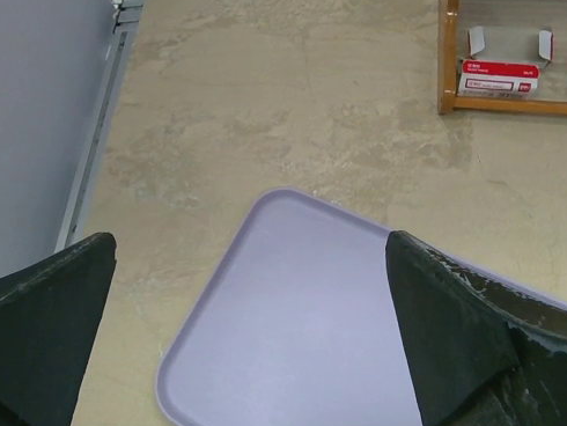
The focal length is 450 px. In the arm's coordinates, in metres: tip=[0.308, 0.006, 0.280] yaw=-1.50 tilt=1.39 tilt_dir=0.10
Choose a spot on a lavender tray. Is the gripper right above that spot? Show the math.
Lavender tray: pixel (303, 347)
Going straight down, the gripper lands at: (311, 360)
Offset right in the image ≈ -0.005 m
Offset up in the image ≈ 0.009 m
Image right, in the arm's axes = (cos(yaw), sin(yaw)) = (cos(-1.50), sin(-1.50)) = (0.071, -0.997)
Image up, in the arm's axes = (-sin(yaw), cos(yaw)) = (0.997, 0.071)
Move = offset right × image right + offset up × image up = -0.005 × (0.071, -0.997) + 0.009 × (0.997, 0.071) = (0.009, 0.006) m
New position = tip + move = (0.308, 0.006) + (0.009, 0.006) = (0.317, 0.012) m
Distance to move = √(0.009² + 0.006²) = 0.011 m
Lined up (within 0.02 m)? 0.011 < 0.02, so yes
